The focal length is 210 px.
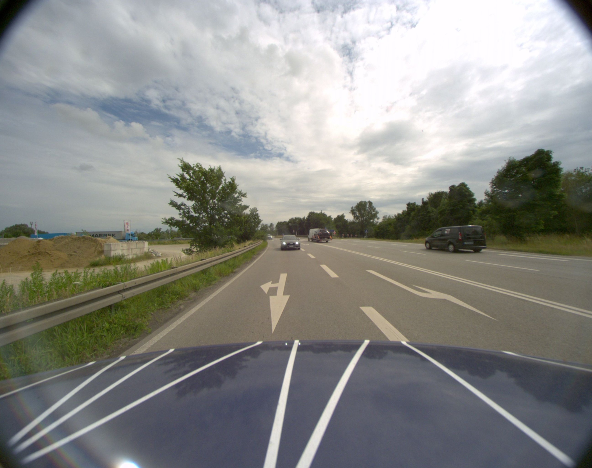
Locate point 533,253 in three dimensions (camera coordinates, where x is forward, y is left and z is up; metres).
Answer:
(13.85, -15.75, -1.15)

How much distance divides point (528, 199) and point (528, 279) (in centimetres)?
1789

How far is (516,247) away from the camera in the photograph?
50.2ft

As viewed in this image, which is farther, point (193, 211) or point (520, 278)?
point (193, 211)

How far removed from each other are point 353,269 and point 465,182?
29916mm

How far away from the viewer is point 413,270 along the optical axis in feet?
28.4

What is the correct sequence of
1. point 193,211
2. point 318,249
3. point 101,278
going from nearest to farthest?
point 101,278 < point 193,211 < point 318,249

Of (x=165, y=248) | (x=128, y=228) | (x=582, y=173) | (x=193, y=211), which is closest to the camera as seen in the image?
(x=193, y=211)

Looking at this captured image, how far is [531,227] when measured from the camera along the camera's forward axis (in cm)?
1859

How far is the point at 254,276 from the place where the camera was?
848 cm

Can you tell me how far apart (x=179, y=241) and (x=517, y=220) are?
259 feet

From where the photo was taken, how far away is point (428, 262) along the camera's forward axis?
417 inches

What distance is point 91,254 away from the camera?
80.1 feet

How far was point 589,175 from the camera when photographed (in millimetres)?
22330

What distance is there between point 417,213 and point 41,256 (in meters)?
56.6

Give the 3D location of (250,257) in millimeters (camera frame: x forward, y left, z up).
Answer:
(14290, 3199, -1442)

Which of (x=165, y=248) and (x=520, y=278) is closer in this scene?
(x=520, y=278)

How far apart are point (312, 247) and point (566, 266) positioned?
59.3 ft

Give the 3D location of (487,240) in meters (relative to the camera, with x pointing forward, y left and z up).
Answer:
(11.70, -10.69, -0.25)

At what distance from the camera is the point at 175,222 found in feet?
52.3

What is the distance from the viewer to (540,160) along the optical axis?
18037mm

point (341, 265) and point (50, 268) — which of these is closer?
point (341, 265)

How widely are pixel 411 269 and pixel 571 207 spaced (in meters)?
27.9
